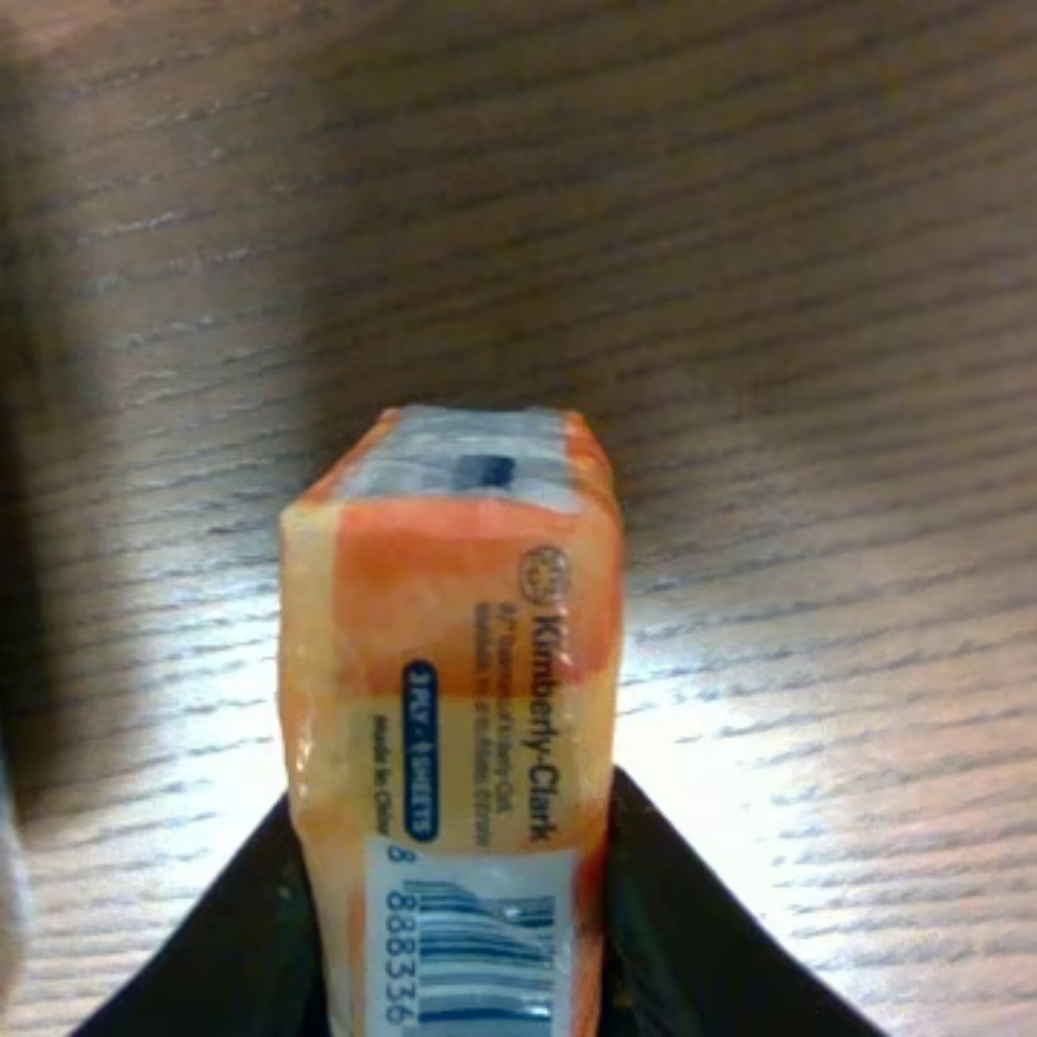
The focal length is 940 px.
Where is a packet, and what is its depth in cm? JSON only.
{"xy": [450, 542], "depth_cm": 6.5}
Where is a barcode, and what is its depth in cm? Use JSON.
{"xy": [468, 934], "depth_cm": 7.0}
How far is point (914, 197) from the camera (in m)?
0.106
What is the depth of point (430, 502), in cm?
6.6
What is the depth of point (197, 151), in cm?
11.0
